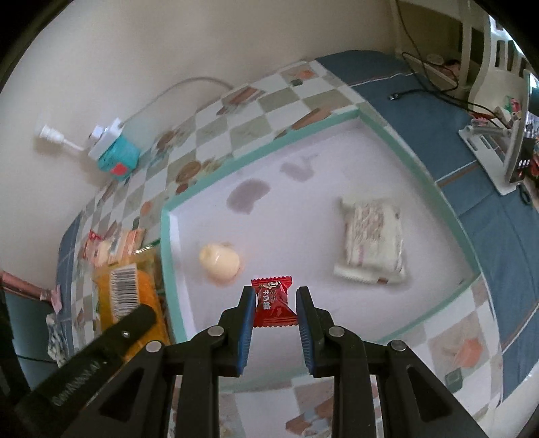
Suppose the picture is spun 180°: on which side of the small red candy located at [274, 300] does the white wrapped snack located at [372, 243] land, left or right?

left

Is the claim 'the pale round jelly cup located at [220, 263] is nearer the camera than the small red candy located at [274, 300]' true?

no

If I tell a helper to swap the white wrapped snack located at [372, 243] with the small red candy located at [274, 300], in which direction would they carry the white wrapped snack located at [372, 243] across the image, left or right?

left

